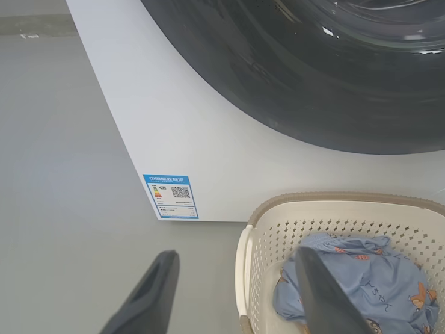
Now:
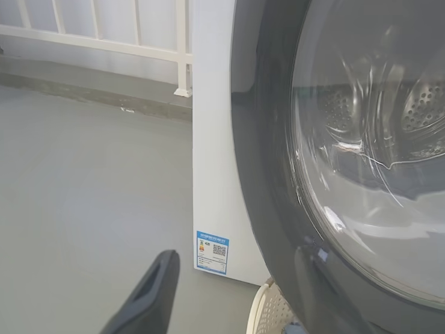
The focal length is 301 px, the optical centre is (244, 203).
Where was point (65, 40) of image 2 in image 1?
out of view
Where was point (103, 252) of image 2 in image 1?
[41, 226]
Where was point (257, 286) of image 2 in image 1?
[239, 224]
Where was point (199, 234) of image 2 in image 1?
[147, 178]
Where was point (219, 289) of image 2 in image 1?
[196, 236]
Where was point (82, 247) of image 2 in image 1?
[14, 227]
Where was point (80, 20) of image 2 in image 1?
out of view
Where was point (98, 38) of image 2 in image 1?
out of view
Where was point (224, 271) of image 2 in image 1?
[196, 215]
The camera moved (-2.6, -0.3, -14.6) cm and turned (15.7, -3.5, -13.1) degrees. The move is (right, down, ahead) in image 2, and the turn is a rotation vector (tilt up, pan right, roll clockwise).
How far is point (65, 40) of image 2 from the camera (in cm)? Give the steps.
In image 1: out of view, so can't triangulate
Estimated depth ≈ 119.6 cm
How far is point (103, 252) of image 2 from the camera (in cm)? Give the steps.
In image 1: (41, 226)
Lens distortion: small
Corrected for the turn = (41, 226) rotated by (-15.7, 3.5, 13.1) degrees = (50, 263)
Parallax in x = 50 - 103 = -53 px
Pixels from centre = 50 - 244 = -194 px
Depth = (focal length * move right - pixels from centre * move ahead) / parallax = (301 * (-2.6) - (-194) * (-14.6)) / (-53) = (-782.6 - 2832.4) / (-53) = -3615 / (-53) = 68.2 cm
